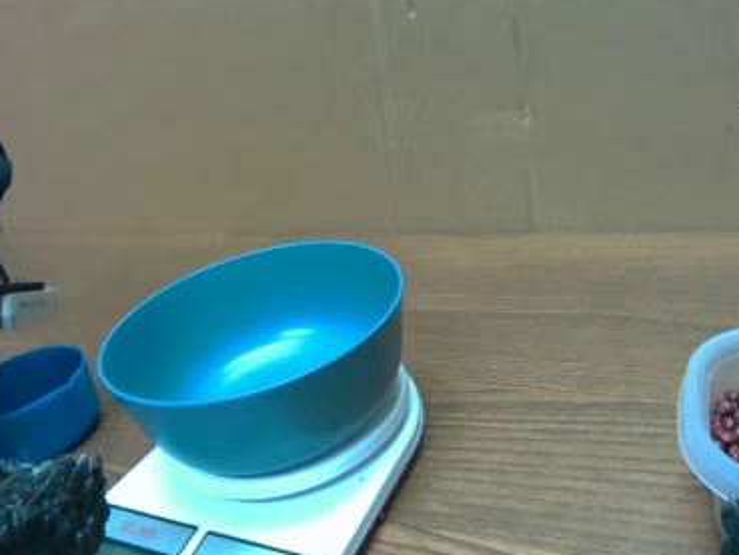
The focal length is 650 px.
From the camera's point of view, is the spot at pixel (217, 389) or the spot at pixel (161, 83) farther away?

The spot at pixel (161, 83).

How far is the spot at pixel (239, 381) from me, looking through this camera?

Approx. 42.4cm.

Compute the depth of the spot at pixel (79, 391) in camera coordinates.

Approx. 45.7cm.

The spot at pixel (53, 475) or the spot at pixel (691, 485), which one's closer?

The spot at pixel (53, 475).

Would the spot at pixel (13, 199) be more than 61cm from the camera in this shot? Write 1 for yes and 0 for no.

1

